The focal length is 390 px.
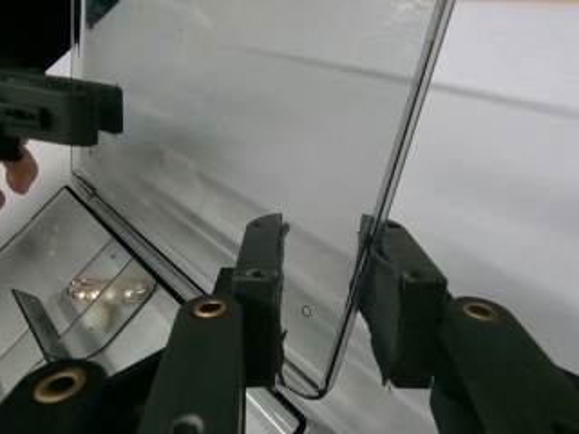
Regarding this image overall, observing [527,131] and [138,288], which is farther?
[138,288]

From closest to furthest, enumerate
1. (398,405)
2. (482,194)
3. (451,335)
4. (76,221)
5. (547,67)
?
1. (451,335)
2. (398,405)
3. (482,194)
4. (547,67)
5. (76,221)

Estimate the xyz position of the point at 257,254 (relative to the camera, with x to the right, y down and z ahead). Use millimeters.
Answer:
(-7, 8, 83)

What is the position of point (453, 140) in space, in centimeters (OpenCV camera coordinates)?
(7.7, -3.6, 18.7)

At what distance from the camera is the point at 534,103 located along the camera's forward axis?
0.593ft

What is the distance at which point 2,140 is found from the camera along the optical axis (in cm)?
19.3

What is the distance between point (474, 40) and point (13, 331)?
31.5 cm

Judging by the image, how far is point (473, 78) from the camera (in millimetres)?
204

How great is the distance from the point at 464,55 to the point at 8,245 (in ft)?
1.084

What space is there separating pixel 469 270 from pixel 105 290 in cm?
18.3

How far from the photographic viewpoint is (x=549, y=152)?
0.540 ft

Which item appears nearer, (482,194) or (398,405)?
(398,405)

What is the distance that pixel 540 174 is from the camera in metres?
0.161

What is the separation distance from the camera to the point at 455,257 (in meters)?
0.155

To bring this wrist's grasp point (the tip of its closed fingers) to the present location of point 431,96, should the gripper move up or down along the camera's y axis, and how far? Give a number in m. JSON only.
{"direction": "up", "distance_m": 0.070}

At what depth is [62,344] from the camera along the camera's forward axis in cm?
19.4

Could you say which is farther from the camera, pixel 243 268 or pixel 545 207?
pixel 545 207

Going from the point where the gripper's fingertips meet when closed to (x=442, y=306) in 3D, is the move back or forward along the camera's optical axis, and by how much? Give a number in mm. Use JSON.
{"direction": "back", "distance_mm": 41}

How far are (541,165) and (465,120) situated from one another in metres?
0.042

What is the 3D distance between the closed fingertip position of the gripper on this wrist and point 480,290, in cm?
7.4

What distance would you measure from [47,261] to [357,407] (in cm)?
22.0

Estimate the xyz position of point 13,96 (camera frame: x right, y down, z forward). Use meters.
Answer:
(-0.119, -0.052, 0.166)

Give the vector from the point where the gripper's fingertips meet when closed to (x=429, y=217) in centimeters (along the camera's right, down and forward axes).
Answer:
(5.3, -0.6, 5.6)

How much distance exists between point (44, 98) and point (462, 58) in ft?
0.680

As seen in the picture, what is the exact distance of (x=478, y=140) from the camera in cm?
18.2

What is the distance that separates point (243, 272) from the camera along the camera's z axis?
0.248ft

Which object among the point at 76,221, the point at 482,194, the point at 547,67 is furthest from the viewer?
the point at 76,221
